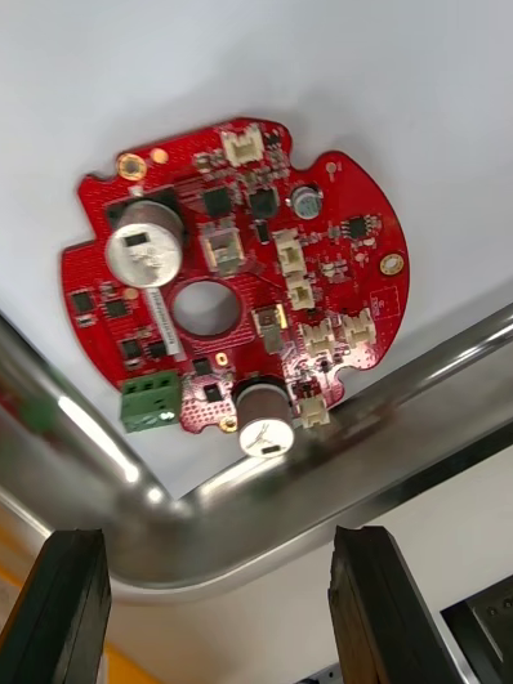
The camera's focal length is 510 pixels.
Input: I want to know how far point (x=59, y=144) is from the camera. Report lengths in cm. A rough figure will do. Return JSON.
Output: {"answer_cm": 11}
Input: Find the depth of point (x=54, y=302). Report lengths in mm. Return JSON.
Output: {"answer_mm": 131}
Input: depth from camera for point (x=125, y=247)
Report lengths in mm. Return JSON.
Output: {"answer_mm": 106}
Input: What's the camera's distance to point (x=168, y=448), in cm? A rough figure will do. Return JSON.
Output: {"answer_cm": 17}
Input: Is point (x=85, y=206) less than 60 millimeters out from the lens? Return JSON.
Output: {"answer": false}
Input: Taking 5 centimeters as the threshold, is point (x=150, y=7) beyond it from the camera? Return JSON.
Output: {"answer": true}
